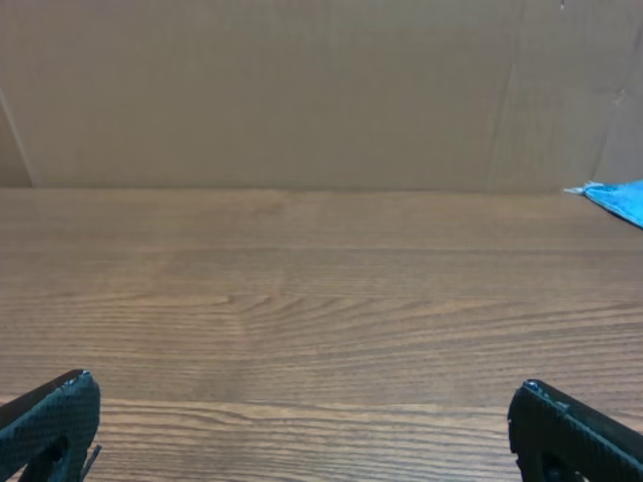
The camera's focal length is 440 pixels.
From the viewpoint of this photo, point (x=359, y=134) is 581 mm away.
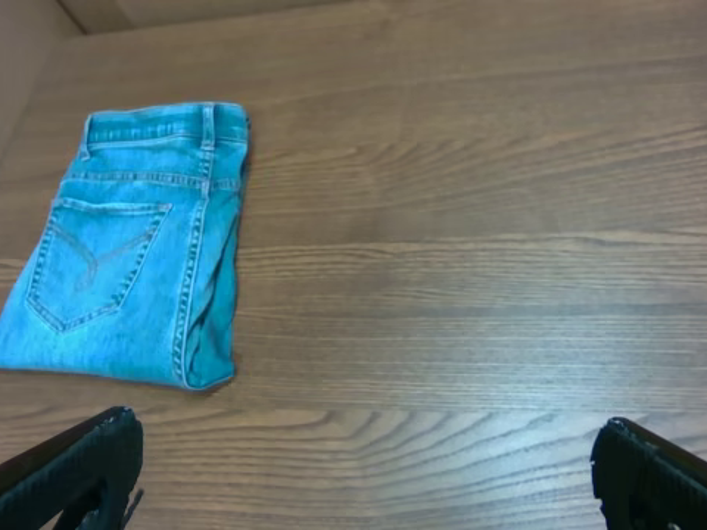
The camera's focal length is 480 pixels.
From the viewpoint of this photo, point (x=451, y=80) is 547 mm away.
